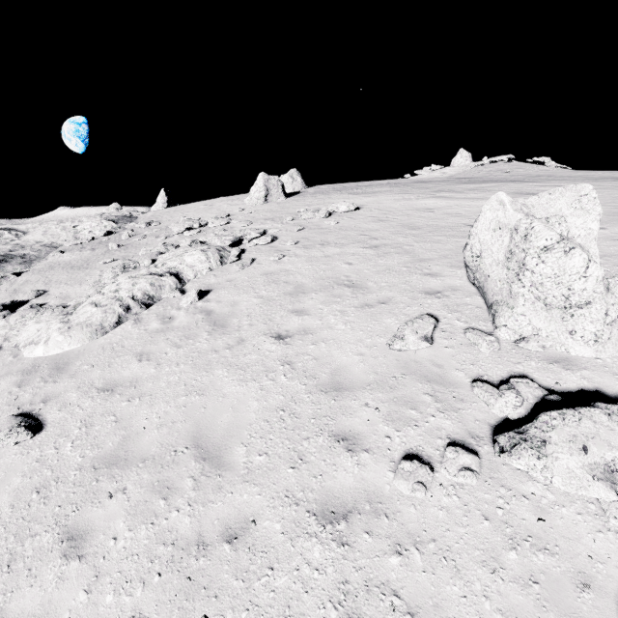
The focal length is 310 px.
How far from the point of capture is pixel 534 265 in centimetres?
575

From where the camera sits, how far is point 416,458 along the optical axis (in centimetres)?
462

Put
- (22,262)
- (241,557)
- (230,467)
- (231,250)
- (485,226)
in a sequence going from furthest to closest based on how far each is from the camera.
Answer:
(22,262), (231,250), (485,226), (230,467), (241,557)

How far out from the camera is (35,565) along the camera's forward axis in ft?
13.8

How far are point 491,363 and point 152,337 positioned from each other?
8429 millimetres

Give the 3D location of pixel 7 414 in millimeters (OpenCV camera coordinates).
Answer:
(-6687, 2343, 6848)

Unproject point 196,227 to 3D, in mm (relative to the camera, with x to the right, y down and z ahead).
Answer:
(-7179, -5207, 19719)

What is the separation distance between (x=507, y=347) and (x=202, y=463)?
6.12m

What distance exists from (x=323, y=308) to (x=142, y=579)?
20.8ft

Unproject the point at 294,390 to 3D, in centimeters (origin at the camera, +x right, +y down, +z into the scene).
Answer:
(-28, 162, 615)

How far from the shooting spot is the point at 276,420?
5.61 meters

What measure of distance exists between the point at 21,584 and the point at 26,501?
54.0 inches

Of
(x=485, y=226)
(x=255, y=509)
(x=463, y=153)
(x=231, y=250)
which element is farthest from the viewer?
(x=463, y=153)

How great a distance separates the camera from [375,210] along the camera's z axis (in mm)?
17250

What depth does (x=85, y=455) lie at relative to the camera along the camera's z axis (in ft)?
18.4

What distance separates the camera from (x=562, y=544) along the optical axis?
140 inches

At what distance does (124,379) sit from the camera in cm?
727

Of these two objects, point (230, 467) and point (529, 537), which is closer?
point (529, 537)

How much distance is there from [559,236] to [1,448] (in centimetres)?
1128

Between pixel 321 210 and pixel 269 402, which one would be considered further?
pixel 321 210

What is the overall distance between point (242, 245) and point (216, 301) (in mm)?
5679

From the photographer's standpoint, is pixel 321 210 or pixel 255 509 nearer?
pixel 255 509

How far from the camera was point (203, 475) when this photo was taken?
493 centimetres
